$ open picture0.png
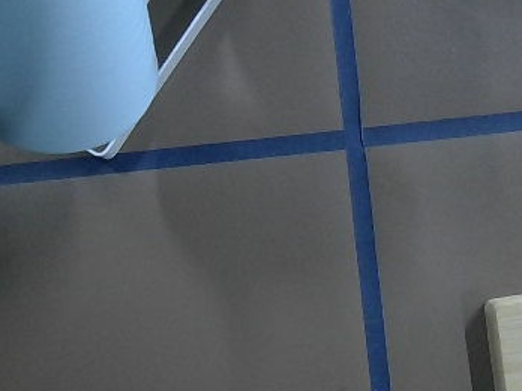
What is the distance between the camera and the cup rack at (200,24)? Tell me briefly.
Around 0.355 m.
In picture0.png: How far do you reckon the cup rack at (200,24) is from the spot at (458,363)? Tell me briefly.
Estimated: 0.210 m.
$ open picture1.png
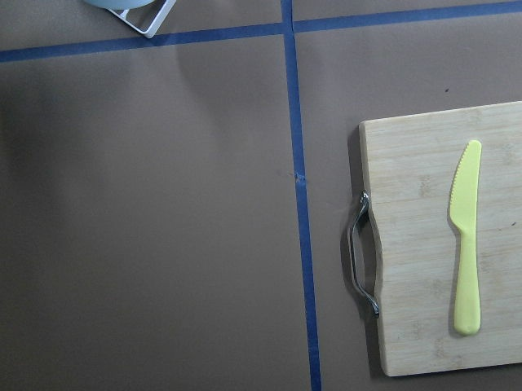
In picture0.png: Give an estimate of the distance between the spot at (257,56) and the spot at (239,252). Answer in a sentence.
They're about 0.098 m apart.
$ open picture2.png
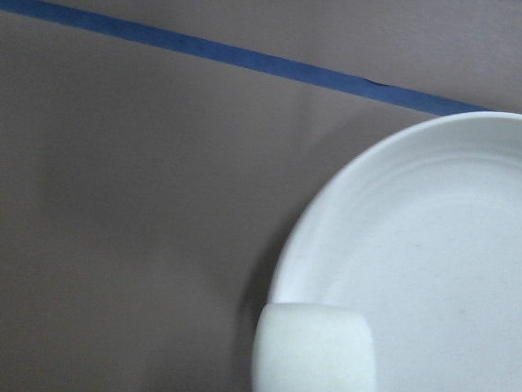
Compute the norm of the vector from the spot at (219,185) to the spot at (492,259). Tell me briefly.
Best guess: 0.145 m.
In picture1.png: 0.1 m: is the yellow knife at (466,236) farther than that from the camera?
Yep.
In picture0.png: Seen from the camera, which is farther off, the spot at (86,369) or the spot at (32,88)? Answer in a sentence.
That would be the spot at (86,369).
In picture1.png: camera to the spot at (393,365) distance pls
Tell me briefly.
0.344 m or so.
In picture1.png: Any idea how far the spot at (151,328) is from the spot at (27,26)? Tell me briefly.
About 0.292 m.
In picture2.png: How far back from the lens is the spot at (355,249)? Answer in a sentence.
I'd estimate 0.216 m.
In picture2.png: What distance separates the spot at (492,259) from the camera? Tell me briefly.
Estimated at 0.219 m.
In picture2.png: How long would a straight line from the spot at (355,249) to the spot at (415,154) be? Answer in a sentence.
I get 0.055 m.
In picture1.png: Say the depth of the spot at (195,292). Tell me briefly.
Approximately 0.352 m.
